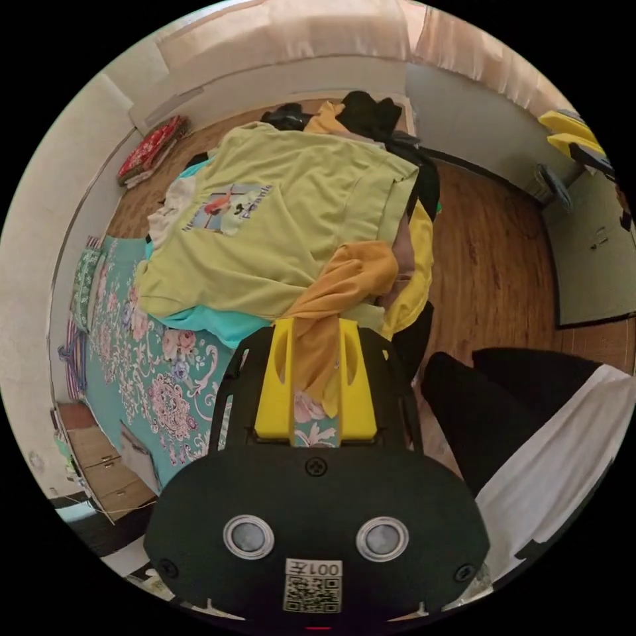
Tell me the distance from the viewpoint to the spot at pixel (251, 370). I need it in cm. Just the number.

8.4

How far is the spot at pixel (277, 410) from me, looking through this camera (cm)? Just the number.

6.9

I'm wondering how far the spot at pixel (383, 421) is from the spot at pixel (398, 434). I need it in cm. Just the number.

0.8

Please determine whether the spot at pixel (281, 391) is closer to the camera than the spot at pixel (302, 467).

no

Looking at this photo, what's the depth of the spot at pixel (398, 434) (cm)? Just the number.

6.0

Depth of the spot at pixel (359, 403) from the viewer (cm)? Just the number.

7.2

how far is it the spot at pixel (277, 410) to the spot at pixel (281, 391)
I need it in cm. Just the number.

0.9

How far apart are the spot at pixel (302, 467) and the spot at pixel (359, 403) in real space, point to point (cm)? Just the number.

3.5

